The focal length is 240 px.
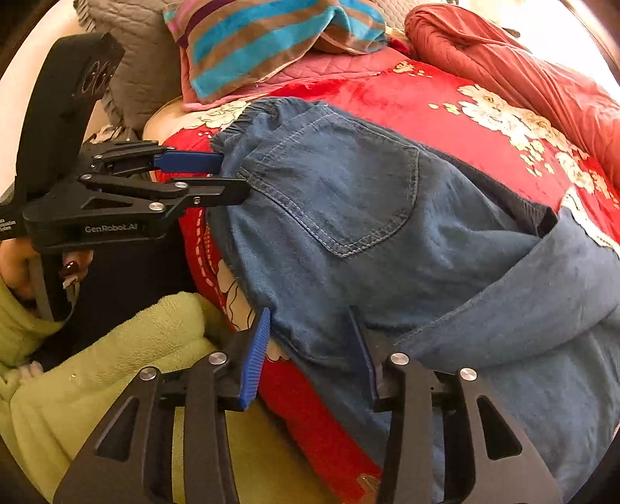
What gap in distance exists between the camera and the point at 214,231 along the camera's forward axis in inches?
5.83

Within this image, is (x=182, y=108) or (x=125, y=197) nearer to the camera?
(x=125, y=197)

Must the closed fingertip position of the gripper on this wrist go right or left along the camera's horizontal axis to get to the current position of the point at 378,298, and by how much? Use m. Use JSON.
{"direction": "right", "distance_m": 0.033}

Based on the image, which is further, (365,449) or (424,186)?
(424,186)

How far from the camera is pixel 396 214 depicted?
131mm

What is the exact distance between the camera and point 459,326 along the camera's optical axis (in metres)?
0.090

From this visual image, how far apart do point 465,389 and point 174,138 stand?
41.8 centimetres

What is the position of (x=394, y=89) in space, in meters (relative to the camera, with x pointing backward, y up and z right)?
(-0.324, 0.290, 0.151)

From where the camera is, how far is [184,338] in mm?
119

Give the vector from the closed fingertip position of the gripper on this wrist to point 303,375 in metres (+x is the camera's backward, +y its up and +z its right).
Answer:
(0.022, -0.024, -0.003)

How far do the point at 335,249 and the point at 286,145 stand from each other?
86 mm

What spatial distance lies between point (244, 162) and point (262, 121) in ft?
0.150

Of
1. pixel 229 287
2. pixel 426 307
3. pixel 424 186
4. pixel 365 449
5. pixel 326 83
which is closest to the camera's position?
pixel 365 449

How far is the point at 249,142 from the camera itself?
0.516 feet

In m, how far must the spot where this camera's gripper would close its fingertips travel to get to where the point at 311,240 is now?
0.045

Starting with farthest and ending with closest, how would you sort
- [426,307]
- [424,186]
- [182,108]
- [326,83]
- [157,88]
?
[157,88], [182,108], [326,83], [424,186], [426,307]

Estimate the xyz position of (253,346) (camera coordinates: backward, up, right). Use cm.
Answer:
(-8.7, -3.6, -2.1)

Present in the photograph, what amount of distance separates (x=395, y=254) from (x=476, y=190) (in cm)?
7.5

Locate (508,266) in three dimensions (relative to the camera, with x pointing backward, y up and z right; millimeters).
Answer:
(-94, -6, 107)

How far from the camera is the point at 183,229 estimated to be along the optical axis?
194 millimetres

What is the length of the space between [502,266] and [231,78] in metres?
0.510

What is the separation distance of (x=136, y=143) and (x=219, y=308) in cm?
15.3

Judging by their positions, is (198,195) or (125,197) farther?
(198,195)

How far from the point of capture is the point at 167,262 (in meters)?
0.189

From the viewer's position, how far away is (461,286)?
0.327 ft

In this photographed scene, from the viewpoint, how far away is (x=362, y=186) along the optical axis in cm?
15.3

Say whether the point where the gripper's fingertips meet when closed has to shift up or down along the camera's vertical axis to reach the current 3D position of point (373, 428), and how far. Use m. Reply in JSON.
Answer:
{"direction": "down", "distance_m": 0.038}
